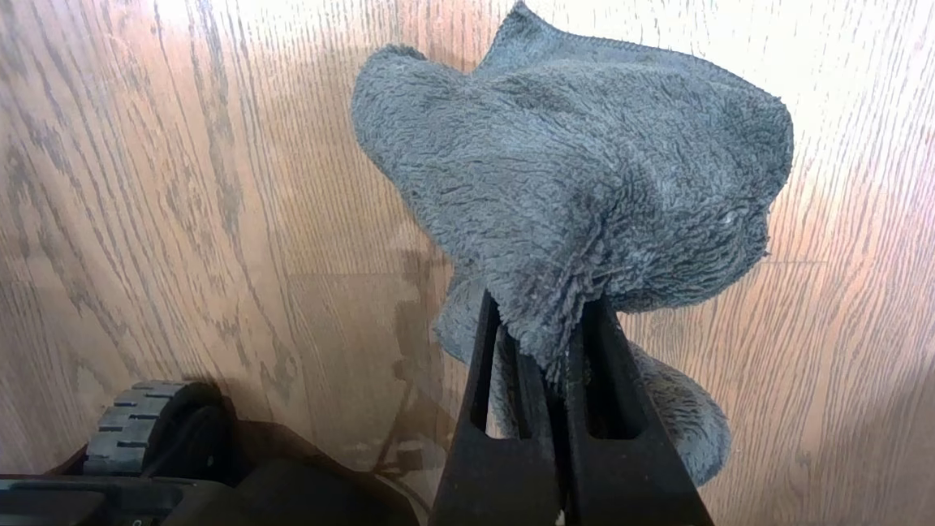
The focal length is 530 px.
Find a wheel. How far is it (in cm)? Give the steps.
Position in the image: (163, 427)
Edges: (98, 427), (228, 430)
Size in the image = √((228 − 98)² + (430 − 427)²) = 130 px
Real size ≈ 11.2 cm
Distance from the camera = focal length × real size ÷ size in the image = 530 × 11.2 ÷ 130 = 45.7 cm
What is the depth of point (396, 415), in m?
0.546
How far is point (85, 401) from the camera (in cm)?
56.0
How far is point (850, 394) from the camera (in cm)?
49.8
